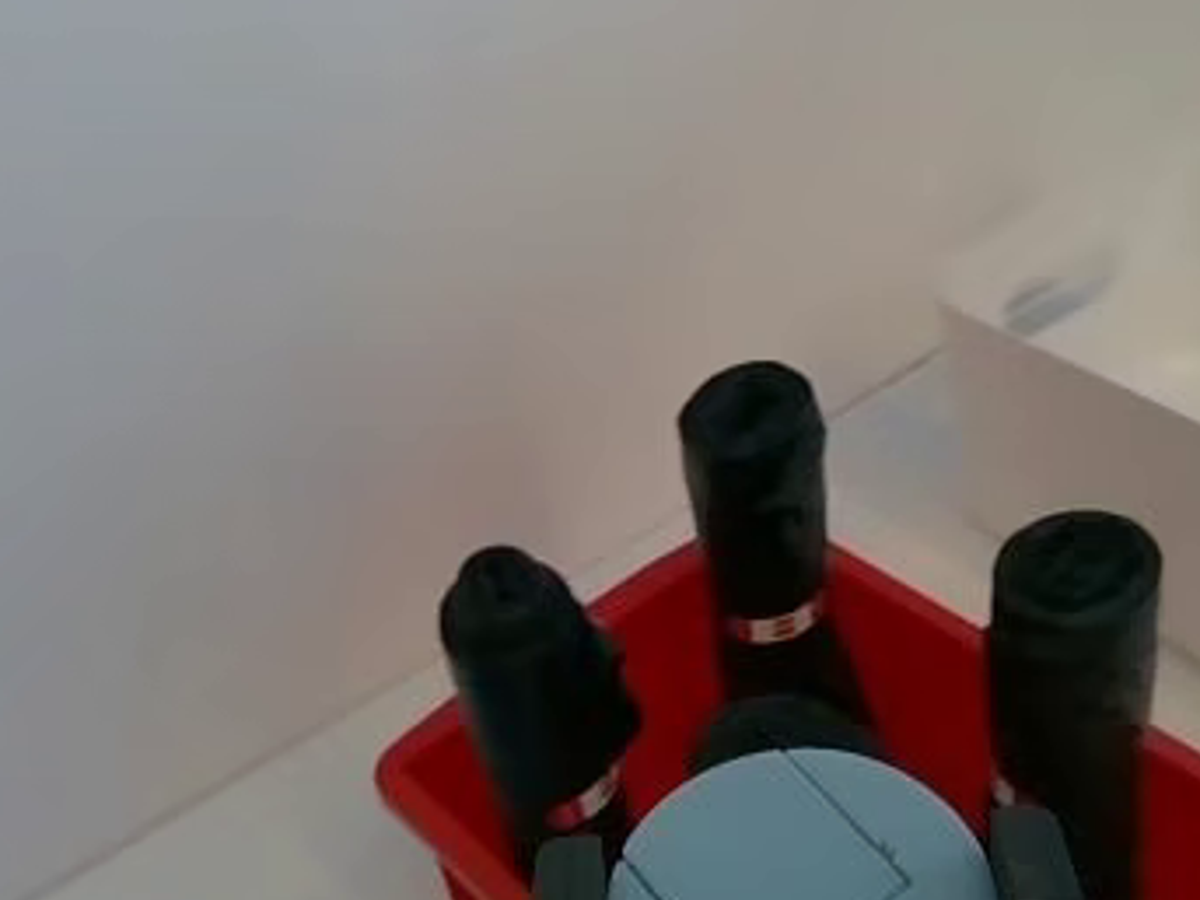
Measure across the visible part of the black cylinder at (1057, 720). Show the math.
True span ≈ 4.0 cm
Opposite edges: (990, 717), (1143, 726)
Span in pixels = √((1143 - 990)² + (726 - 717)²) = 153 px
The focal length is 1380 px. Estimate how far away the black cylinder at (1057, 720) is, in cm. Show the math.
Distance = focal length · true span / span in pixels = 1380 · 4.0 / 153 = 36.1 cm
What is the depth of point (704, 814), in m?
0.179
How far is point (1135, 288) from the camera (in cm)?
66.4
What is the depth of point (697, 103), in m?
0.559
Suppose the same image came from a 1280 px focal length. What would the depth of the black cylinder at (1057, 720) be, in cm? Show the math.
Distance = focal length · true span / span in pixels = 1280 · 4.0 / 153 = 33.5 cm
